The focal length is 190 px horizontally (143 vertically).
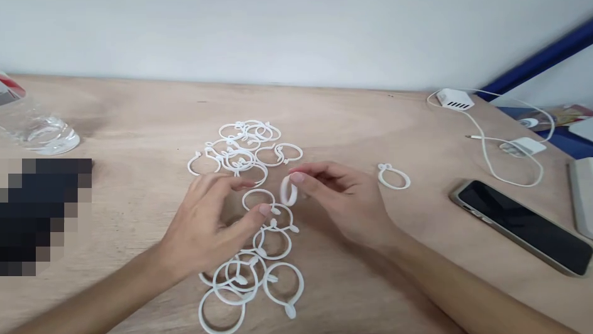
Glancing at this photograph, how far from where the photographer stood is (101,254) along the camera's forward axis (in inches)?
6.60

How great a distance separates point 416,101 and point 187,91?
0.537 meters

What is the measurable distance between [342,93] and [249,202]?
40.7 centimetres

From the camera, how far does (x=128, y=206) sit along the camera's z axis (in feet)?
0.660

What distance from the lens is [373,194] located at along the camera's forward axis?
0.207 metres

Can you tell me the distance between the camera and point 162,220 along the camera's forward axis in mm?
207

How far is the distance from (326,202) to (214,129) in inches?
9.57

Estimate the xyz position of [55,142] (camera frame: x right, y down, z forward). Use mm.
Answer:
(-338, -43, 195)

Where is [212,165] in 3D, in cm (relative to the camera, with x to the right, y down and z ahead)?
(-12.8, -0.3, 27.6)

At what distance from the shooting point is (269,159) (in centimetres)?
32.0

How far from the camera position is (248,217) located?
0.171m

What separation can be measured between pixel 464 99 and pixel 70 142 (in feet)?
2.667

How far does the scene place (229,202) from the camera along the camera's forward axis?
24.8cm

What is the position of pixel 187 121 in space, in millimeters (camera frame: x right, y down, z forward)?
(-194, -107, 304)

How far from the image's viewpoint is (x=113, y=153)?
0.230m

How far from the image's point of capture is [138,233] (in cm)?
19.2
